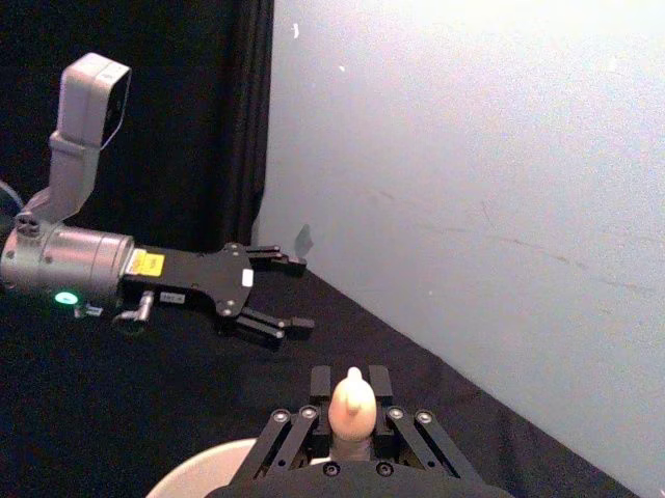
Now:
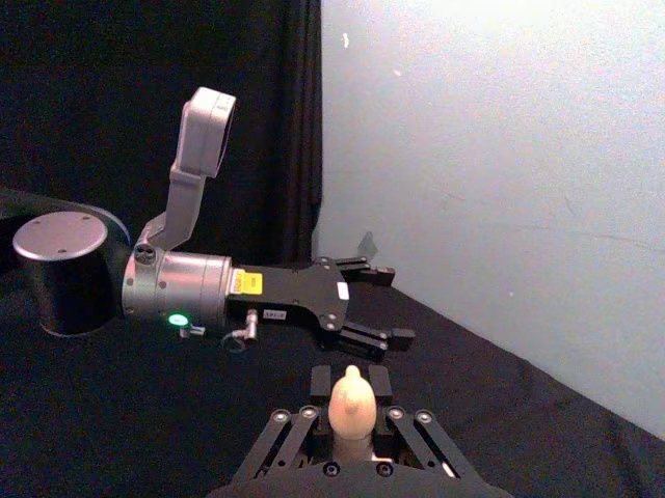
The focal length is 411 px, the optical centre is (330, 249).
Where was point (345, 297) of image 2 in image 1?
[248, 284]
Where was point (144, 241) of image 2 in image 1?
[27, 211]
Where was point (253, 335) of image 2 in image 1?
[144, 317]
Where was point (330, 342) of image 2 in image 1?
[230, 329]
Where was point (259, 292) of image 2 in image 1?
[157, 273]
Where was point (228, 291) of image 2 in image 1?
[123, 270]
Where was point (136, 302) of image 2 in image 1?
[17, 277]
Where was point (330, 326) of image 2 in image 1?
[227, 312]
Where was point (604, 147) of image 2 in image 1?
[517, 156]
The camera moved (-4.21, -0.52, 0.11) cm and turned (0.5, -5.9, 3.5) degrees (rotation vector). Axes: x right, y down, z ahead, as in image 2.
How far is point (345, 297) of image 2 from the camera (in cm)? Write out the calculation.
Same point in image 1: (248, 284)
Lens distortion: small
Corrected for the turn = (248, 284) rotated by (-0.5, 5.9, -3.5) degrees = (294, 291)
Shift in x = 294 - 345 = -51 px
Pixels from centre = 294 - 330 = -36 px
Depth = (focal length * move right - pixels from centre * move ahead) / shift = (411 * (-4.21) - (-36) * 0.11) / (-51) = (-1730.31 - (-3.96)) / (-51) = -1726.35 / (-51) = 33.9 cm
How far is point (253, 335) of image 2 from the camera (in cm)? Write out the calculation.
Same point in image 1: (144, 317)
Lens distortion: small
Corrected for the turn = (144, 317) rotated by (-0.5, 5.9, -3.5) degrees = (197, 328)
Shift in x = 197 - 253 = -56 px
Pixels from centre = 197 - 330 = -133 px
Depth = (focal length * move right - pixels from centre * move ahead) / shift = (411 * (-4.21) - (-133) * 0.11) / (-56) = (-1730.31 - (-14.63)) / (-56) = -1715.68 / (-56) = 30.6 cm
